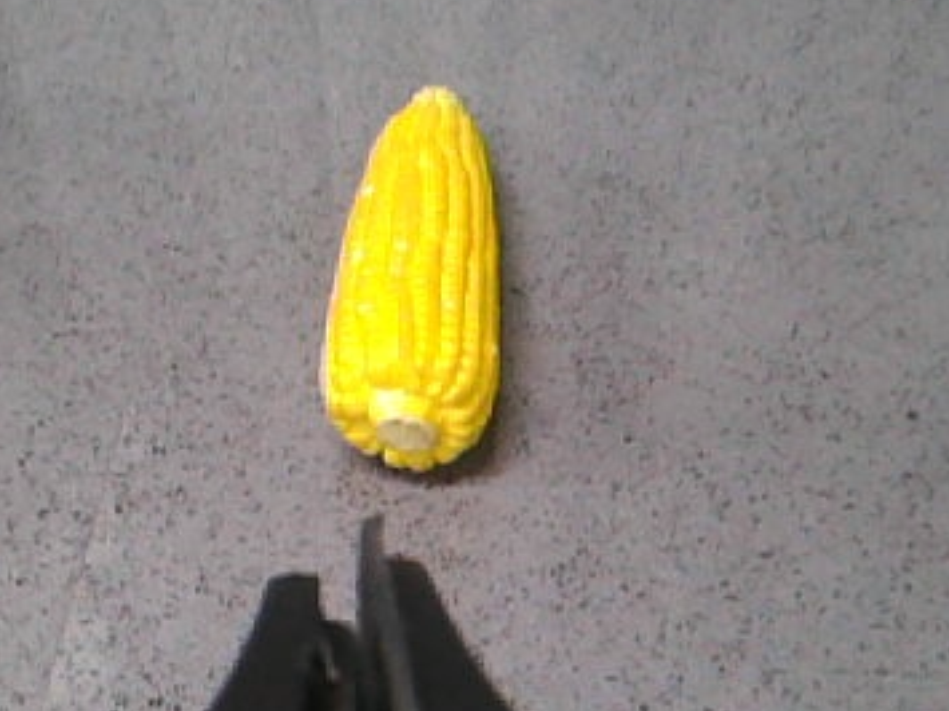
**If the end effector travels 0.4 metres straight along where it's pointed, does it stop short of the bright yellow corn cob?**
No.

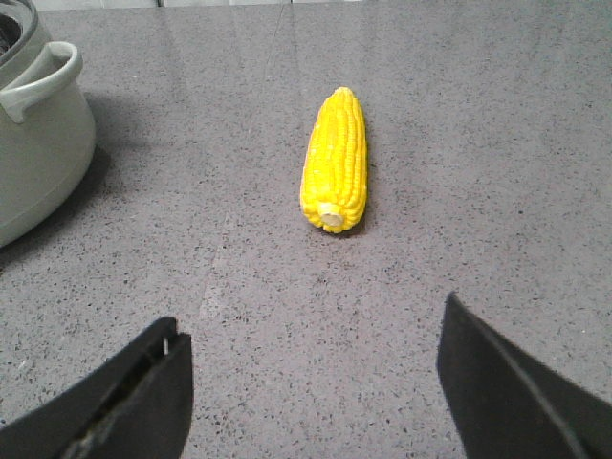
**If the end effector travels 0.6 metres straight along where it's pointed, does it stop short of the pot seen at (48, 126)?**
No.

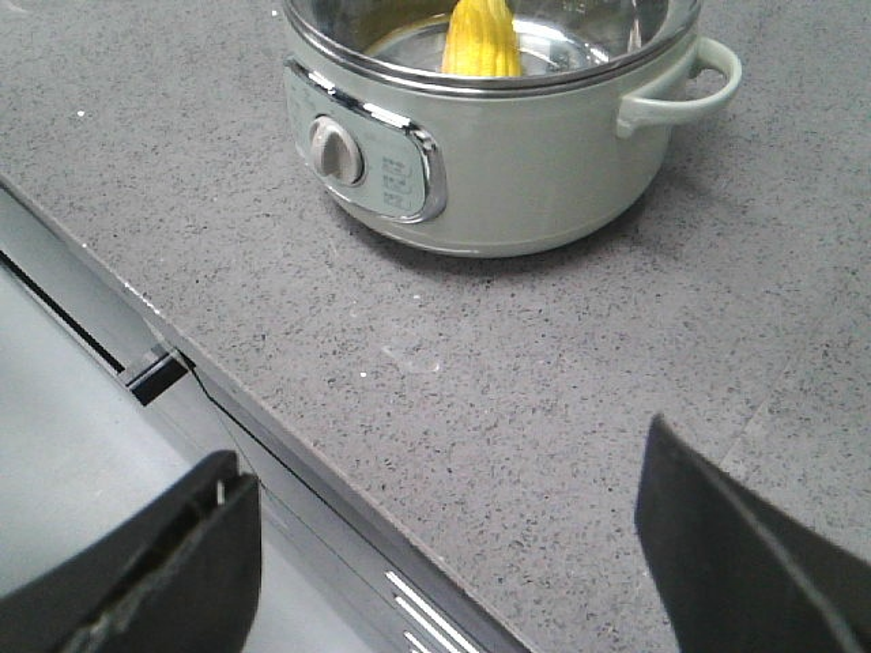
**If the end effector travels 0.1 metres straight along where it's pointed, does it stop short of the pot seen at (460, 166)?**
Yes.

